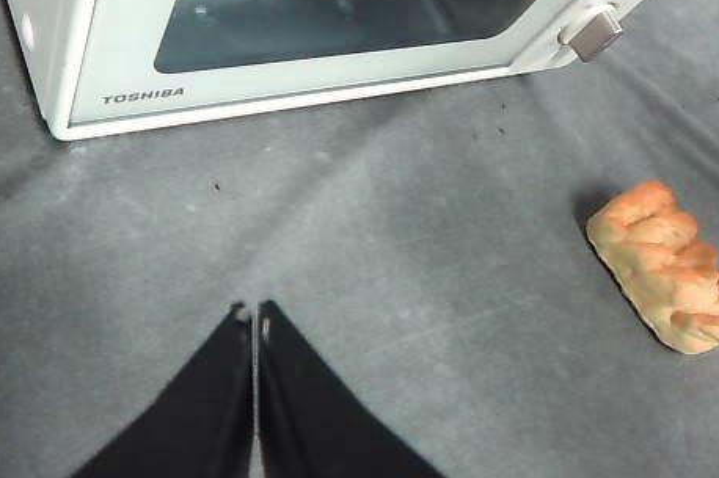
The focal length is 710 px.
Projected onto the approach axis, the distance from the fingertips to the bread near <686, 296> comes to 245 millimetres.
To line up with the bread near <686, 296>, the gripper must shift right.
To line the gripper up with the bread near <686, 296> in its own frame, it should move 241 millimetres to the right and 147 millimetres down.
